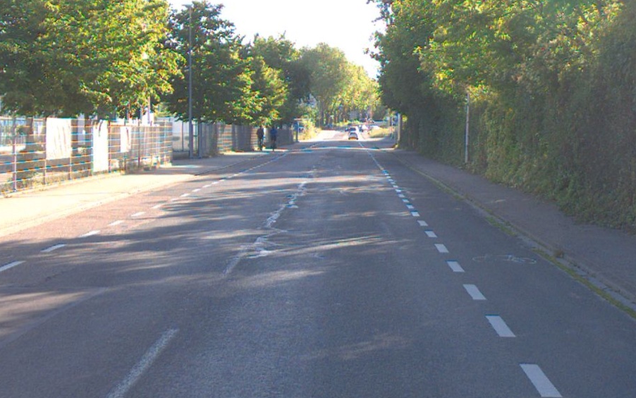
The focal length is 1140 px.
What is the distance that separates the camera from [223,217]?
61.1 ft

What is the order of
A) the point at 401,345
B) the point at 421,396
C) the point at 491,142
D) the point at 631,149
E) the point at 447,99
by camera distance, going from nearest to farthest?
1. the point at 421,396
2. the point at 401,345
3. the point at 631,149
4. the point at 491,142
5. the point at 447,99

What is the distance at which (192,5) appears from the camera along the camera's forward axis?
6270 centimetres

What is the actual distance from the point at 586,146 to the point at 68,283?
494 inches

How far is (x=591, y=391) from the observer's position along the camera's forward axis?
6.62 m

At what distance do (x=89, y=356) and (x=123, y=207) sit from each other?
1454 cm

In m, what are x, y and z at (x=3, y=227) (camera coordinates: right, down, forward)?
(-4.88, 0.42, 18.01)

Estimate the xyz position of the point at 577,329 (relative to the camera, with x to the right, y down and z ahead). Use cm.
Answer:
(195, 93, 856)

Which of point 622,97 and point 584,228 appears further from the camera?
point 622,97

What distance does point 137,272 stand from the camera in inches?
471

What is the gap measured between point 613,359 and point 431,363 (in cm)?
122

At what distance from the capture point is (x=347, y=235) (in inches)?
612

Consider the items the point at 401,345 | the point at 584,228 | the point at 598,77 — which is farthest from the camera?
the point at 598,77

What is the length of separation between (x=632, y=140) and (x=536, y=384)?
40.0ft

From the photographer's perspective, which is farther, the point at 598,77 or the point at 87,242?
the point at 598,77

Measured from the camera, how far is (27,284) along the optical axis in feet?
36.6

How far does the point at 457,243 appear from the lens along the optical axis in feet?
48.3

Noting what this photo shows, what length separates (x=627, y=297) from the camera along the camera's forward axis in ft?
34.3

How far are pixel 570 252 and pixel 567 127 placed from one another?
865 cm

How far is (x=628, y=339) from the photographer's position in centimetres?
833

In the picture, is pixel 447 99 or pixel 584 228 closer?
pixel 584 228

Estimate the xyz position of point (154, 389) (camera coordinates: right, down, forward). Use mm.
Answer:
(-930, 1026, 6605)

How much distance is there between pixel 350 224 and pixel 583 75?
6.46m
